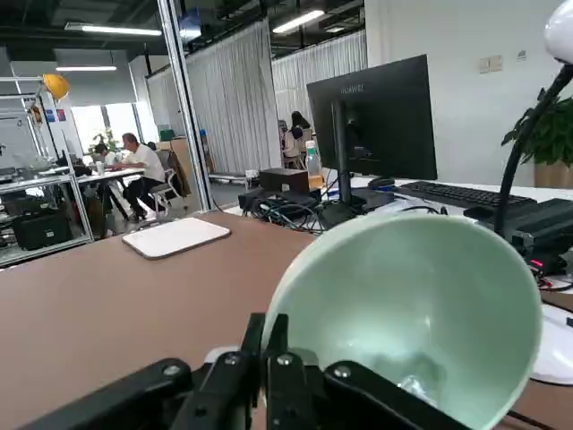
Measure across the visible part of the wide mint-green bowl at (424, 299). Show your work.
Actual size ≈ 11.3 cm
Edge pixels: (298, 256), (536, 352)
Size in the image = √((536 − 298)² + (352 − 256)²) = 257 px
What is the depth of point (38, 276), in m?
0.85
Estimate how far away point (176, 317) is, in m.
0.57
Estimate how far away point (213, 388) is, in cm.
9.1
